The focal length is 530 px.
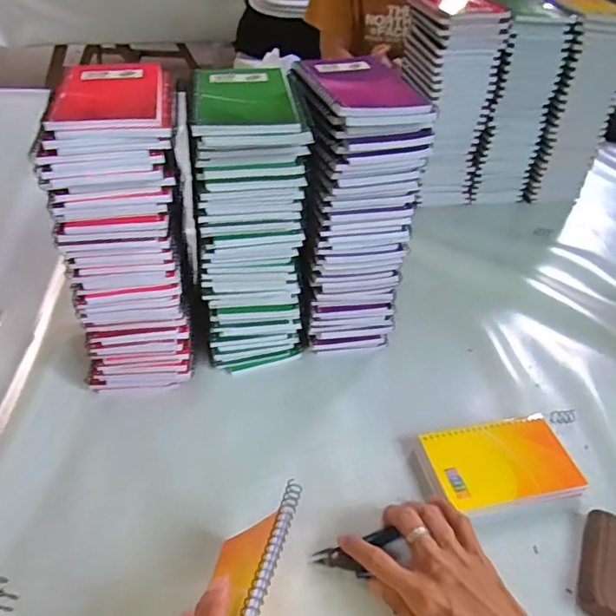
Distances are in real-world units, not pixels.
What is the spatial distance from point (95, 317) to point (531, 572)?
1.421ft

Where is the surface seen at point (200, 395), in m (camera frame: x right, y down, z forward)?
(-0.111, 0.091, 0.554)

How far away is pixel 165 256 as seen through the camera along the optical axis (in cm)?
47.1

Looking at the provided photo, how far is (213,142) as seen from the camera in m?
0.40

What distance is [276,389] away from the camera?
0.56 m

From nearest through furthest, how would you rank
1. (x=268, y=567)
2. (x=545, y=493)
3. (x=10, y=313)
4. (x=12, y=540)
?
(x=268, y=567), (x=12, y=540), (x=545, y=493), (x=10, y=313)

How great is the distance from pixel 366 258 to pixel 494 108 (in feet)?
1.35

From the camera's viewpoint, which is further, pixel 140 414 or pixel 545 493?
pixel 140 414

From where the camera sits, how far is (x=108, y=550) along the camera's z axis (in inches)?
16.71

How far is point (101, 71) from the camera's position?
1.541 feet

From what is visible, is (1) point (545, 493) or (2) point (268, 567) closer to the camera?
(2) point (268, 567)

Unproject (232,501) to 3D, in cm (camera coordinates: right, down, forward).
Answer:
(-6.7, 17.0, 46.9)

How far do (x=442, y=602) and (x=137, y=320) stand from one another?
34.4 cm

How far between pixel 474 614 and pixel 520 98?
2.285ft

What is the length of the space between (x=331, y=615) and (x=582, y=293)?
544 millimetres

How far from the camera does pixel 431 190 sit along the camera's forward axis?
84.7 cm

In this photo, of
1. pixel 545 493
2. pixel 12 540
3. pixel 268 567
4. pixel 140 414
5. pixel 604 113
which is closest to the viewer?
pixel 268 567

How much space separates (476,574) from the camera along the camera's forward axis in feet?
1.25

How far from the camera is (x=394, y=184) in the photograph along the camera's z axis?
483 millimetres

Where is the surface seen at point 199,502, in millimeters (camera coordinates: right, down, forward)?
(-94, 170, 465)

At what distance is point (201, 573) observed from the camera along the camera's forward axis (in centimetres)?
41.9

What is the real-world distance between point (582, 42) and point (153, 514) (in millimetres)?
790

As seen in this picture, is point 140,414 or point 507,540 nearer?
point 507,540
